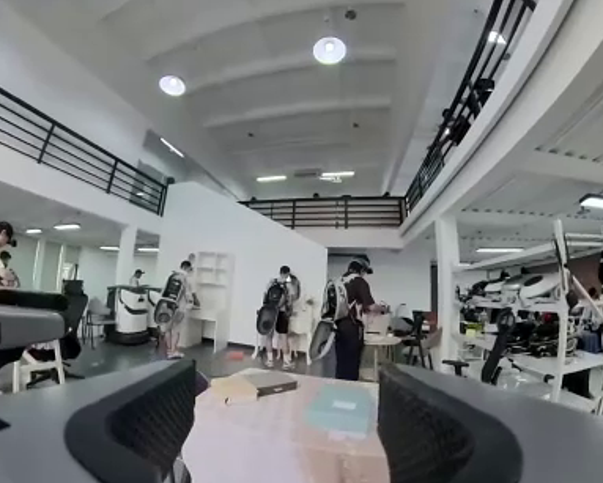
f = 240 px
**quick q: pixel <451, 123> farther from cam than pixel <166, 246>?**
No.

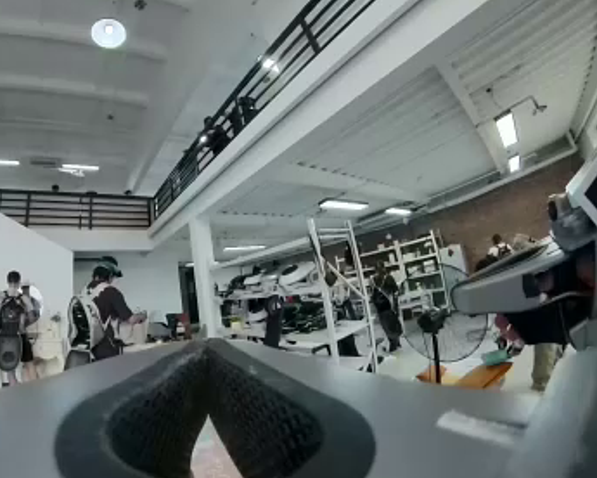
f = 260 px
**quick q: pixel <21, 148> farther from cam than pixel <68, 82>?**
Yes.

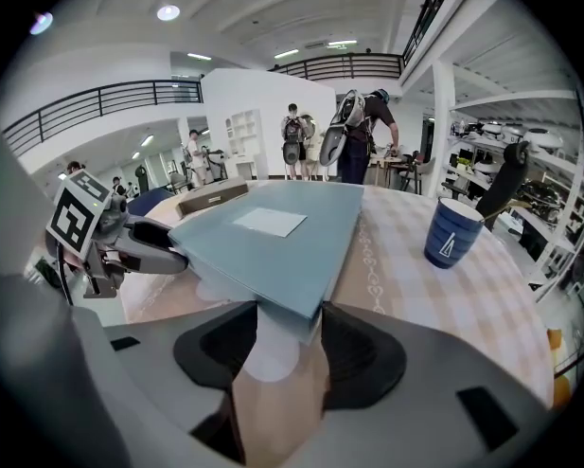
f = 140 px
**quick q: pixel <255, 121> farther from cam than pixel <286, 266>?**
Yes.

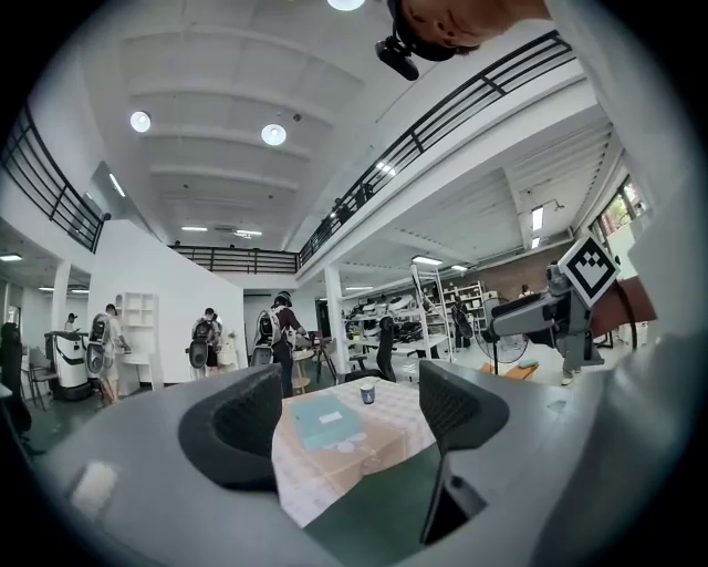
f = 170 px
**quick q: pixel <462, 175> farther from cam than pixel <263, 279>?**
No.

